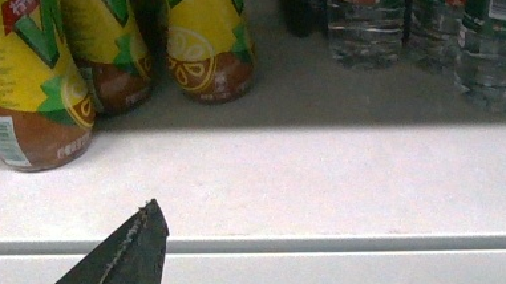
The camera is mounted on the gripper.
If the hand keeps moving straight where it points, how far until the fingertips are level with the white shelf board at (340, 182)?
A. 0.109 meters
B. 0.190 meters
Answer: B
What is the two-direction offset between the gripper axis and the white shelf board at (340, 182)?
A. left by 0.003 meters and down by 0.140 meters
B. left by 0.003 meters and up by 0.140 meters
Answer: A
